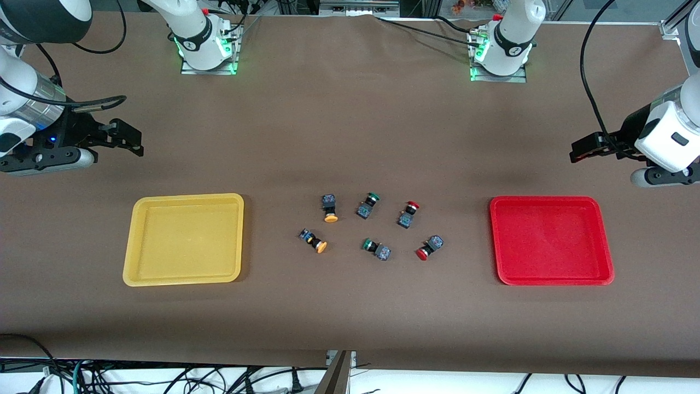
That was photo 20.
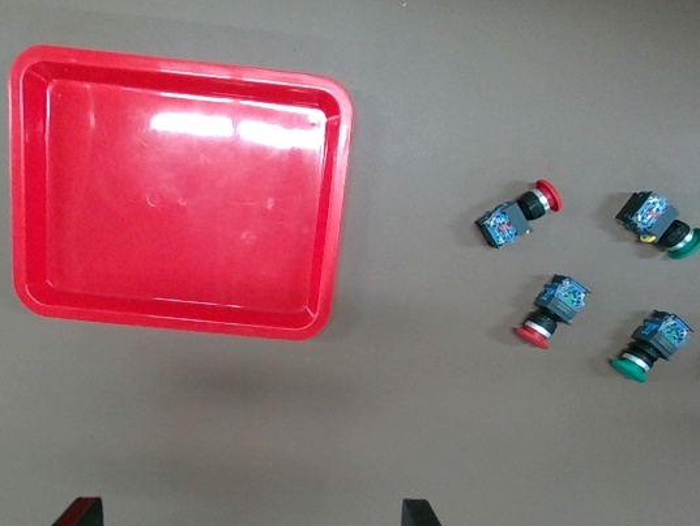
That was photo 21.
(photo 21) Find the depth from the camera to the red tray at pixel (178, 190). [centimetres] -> 53.0 centimeters.
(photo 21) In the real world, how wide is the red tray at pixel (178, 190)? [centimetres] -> 33.3 centimeters.
